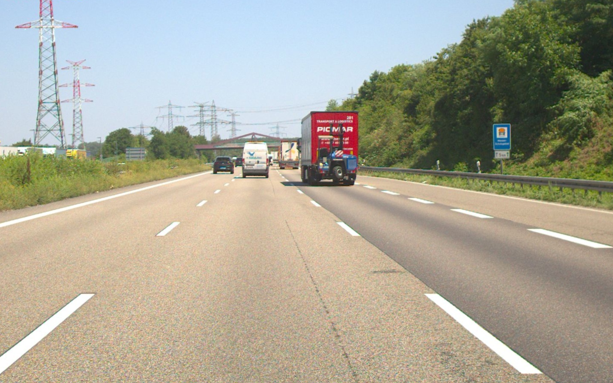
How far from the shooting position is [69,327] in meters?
13.0

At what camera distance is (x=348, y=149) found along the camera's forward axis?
77.3 meters

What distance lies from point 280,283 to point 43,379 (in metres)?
7.85

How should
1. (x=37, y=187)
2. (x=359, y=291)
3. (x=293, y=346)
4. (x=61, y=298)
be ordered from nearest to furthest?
(x=293, y=346) → (x=61, y=298) → (x=359, y=291) → (x=37, y=187)

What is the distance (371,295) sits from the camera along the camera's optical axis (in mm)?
15850

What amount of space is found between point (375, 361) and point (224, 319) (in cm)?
300

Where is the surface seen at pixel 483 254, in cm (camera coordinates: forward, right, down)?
(2241, 269, 95)

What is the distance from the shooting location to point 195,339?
12.2 m

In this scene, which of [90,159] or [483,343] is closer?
[483,343]

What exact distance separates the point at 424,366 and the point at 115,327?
3.47 m

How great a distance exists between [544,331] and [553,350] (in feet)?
4.20

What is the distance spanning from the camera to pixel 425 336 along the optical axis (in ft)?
40.5

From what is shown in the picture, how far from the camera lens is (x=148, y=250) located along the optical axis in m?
23.4

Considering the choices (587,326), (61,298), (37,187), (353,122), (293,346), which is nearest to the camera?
(293,346)

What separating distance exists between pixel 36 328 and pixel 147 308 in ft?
6.17

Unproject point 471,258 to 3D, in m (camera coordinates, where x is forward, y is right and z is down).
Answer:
(21.52, 2.41, 0.98)

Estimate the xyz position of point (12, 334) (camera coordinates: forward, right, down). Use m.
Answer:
(12.38, -2.49, 1.20)

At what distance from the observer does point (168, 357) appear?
1100 cm

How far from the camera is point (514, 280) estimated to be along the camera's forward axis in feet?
58.5

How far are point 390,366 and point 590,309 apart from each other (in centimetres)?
438

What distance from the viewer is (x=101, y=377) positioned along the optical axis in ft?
33.0

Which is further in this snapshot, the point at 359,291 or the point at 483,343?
the point at 359,291

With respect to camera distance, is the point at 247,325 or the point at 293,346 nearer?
the point at 293,346
